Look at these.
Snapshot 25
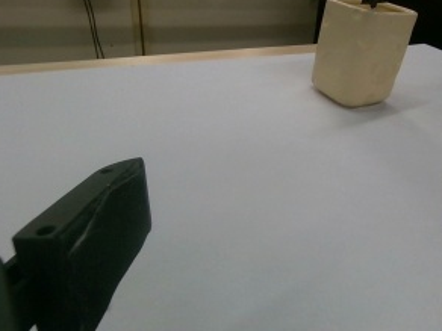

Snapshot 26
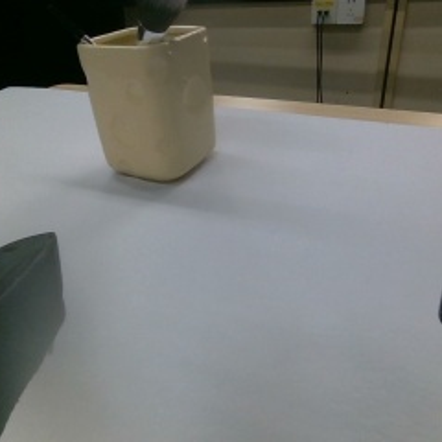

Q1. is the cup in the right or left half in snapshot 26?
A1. left

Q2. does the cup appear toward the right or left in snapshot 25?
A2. right

